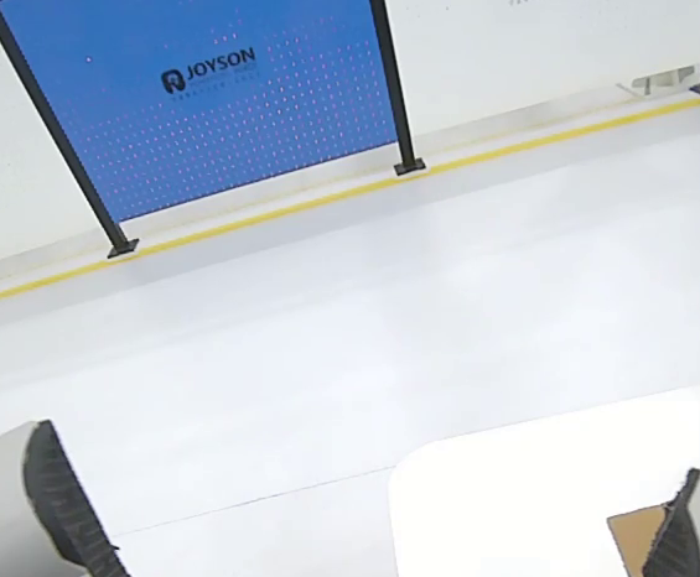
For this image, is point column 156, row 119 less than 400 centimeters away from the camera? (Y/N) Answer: Y
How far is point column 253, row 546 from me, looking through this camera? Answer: Around 134 centimeters
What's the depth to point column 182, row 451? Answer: Around 169 centimeters
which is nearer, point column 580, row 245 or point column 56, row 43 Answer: Point column 580, row 245
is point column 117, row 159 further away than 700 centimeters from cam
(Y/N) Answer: N
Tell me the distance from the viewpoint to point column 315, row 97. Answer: Around 285 centimeters
